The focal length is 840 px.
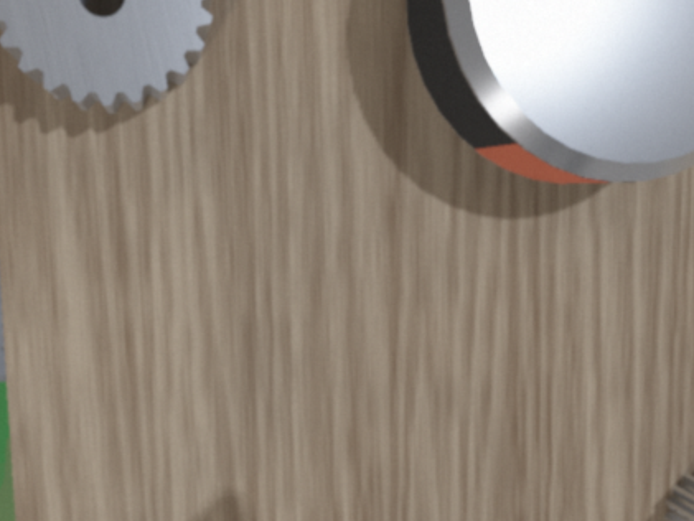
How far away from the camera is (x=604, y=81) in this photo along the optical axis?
0.584 ft

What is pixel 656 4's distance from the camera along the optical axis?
17.9 cm

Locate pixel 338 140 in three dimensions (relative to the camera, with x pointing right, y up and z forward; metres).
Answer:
(-0.002, 0.029, 0.202)

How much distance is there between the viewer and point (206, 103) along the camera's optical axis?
0.639 ft

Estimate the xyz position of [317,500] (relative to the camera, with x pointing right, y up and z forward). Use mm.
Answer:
(-7, -60, 208)

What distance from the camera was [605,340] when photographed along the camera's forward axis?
22.2 cm

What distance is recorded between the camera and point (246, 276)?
20.0cm

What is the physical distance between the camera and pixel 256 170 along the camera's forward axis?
0.651 ft

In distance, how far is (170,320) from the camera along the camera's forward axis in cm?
19.7

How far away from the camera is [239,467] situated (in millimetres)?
203

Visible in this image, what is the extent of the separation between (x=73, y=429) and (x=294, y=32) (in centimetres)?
10.6
